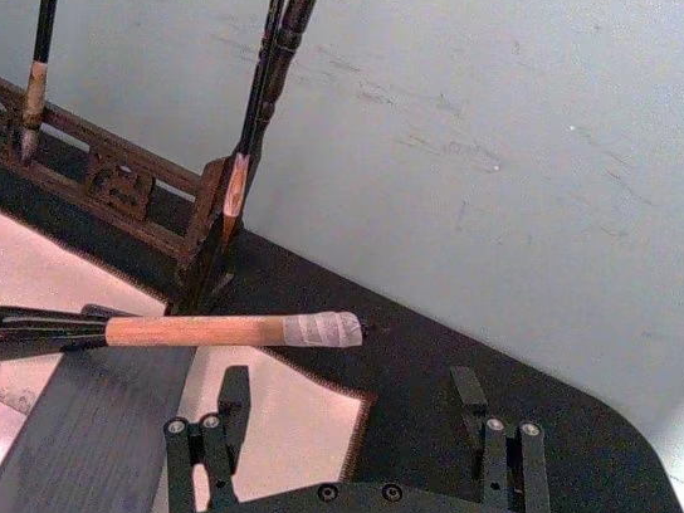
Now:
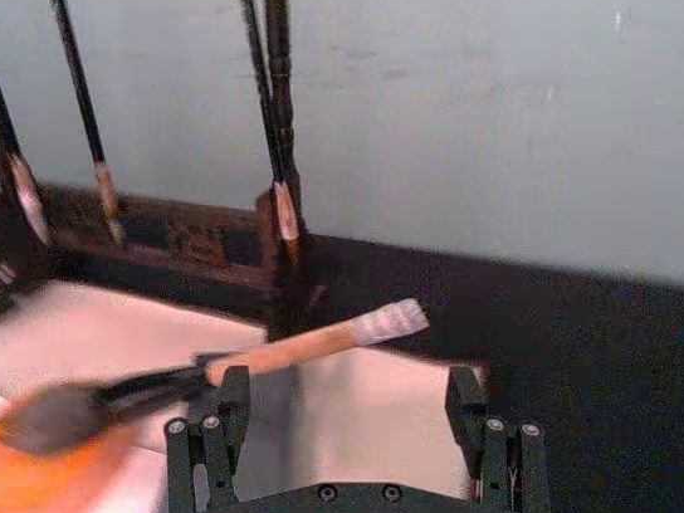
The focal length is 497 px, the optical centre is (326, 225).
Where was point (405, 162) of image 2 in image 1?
[345, 183]
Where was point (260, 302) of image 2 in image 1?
[159, 270]
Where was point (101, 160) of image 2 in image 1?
[43, 60]
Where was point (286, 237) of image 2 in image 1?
[226, 212]
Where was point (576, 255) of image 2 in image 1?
[465, 320]
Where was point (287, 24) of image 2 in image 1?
[312, 2]
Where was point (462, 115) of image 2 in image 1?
[414, 158]
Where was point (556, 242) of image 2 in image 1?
[453, 302]
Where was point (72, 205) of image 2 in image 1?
out of view
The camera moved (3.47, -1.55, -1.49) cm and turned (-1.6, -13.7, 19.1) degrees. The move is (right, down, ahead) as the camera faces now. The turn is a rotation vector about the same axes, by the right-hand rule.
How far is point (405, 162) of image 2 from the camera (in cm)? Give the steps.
In image 1: (345, 183)
Lens distortion: small
With the camera's turn undone = (345, 183) rotated by (1.6, 13.7, -19.1) degrees = (447, 143)
Parallax in x = 447 − 405 = 42 px
Pixels from centre = 447 − 326 = 121 px
Depth = (focal length × move right − pixels from centre × move ahead) / parallax = (497 × 3.47 − 121 × (-1.49)) / 42 = (1724.59 − (-180.29)) / 42 = 1904.88 / 42 = 45.4 cm
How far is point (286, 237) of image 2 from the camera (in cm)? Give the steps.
In image 1: (226, 212)
Lens distortion: small
With the camera's turn undone = (226, 212) rotated by (1.6, 13.7, -19.1) degrees = (343, 212)
Parallax in x = 343 − 286 = 57 px
Pixels from centre = 343 − 326 = 17 px
Depth = (focal length × move right − pixels from centre × move ahead) / parallax = (497 × 3.47 − 17 × (-1.49)) / 57 = (1724.59 − (-25.33)) / 57 = 1749.92 / 57 = 30.7 cm
